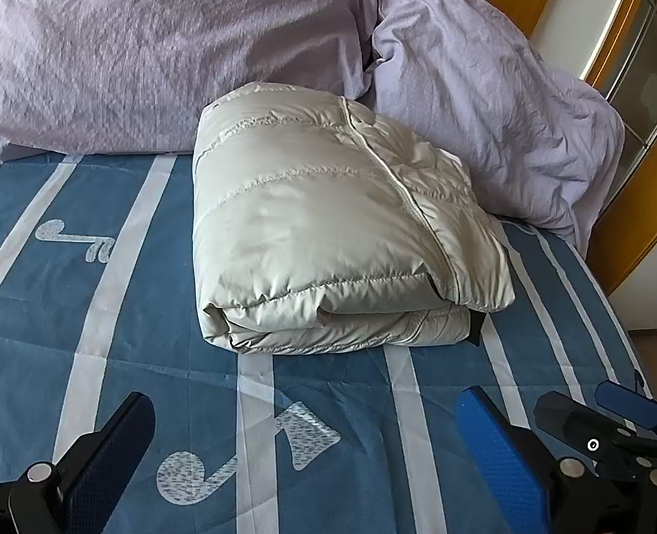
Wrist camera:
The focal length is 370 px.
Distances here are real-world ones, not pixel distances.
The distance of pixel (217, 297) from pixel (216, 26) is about 35.1 cm.
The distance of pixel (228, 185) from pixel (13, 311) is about 22.7 cm.
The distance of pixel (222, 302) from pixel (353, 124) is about 22.4 cm.
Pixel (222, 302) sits 23.3 cm from the camera.
